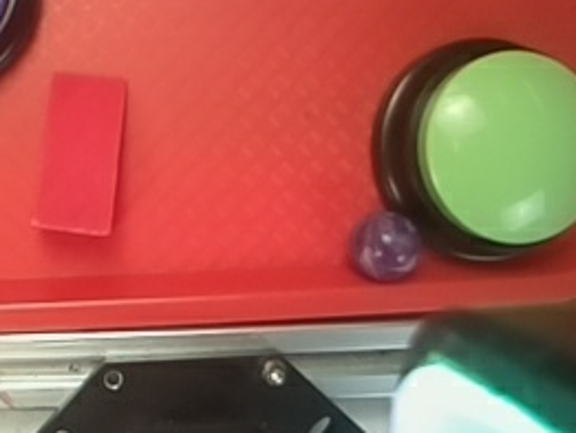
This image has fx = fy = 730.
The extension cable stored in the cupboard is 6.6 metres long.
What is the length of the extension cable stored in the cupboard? 6.6 metres
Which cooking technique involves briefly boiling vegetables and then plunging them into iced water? Blanching
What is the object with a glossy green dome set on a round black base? It is a large push button.
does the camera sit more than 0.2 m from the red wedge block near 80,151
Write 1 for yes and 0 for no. 1
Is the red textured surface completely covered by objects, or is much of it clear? Much of the red surface is clear.
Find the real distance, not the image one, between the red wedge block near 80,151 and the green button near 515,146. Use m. 0.158 m
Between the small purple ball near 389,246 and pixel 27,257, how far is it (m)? 0.139 m
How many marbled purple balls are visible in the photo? There is one marbled purple ball.
